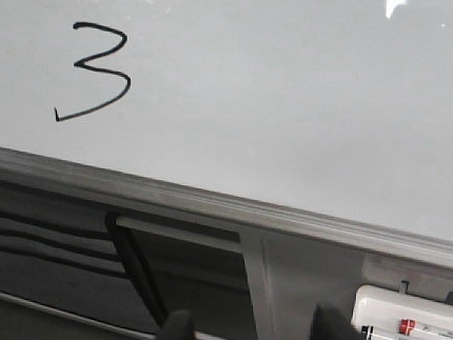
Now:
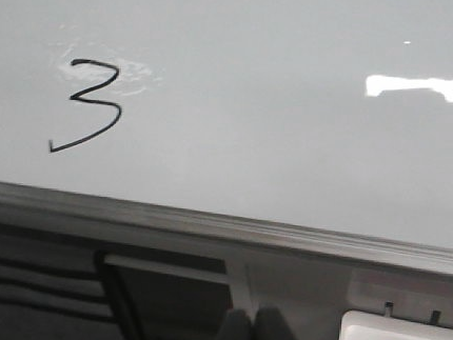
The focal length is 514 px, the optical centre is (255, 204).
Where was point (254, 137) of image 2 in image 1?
[275, 119]
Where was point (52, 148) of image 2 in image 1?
[58, 117]
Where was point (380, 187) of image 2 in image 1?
[409, 181]
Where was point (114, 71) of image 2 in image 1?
[121, 37]
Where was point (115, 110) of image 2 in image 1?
[123, 80]
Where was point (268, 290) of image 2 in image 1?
[281, 261]
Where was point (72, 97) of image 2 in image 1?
[76, 64]
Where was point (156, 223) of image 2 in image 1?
[169, 202]
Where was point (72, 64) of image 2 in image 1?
[74, 27]
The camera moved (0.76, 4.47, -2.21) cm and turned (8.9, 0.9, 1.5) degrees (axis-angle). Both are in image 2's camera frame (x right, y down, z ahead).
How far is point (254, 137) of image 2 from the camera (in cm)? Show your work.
In image 1: (275, 119)
Lens distortion: small
Corrected for the turn = (275, 119) rotated by (-8.9, -0.9, -1.5) degrees = (266, 199)
Shift in y = 199 - 137 = 62 px
Pixels from centre = 199 - 204 = -5 px
Depth = (focal length * move down - pixels from centre * move ahead) / shift = (514 * 4.47 - (-5) * (-2.21)) / 62 = (2297.58 - 11.05) / 62 = 2286.53 / 62 = 36.9 cm
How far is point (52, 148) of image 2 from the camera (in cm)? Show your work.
In image 1: (58, 117)
Lens distortion: small
Corrected for the turn = (58, 117) rotated by (-8.9, -0.9, -1.5) degrees = (50, 203)
Shift in y = 203 - 148 = 55 px
Pixels from centre = 203 - 204 = -1 px
Depth = (focal length * move down - pixels from centre * move ahead) / shift = (514 * 4.47 - (-1) * (-2.21)) / 55 = (2297.58 - 2.21) / 55 = 2295.37 / 55 = 41.7 cm
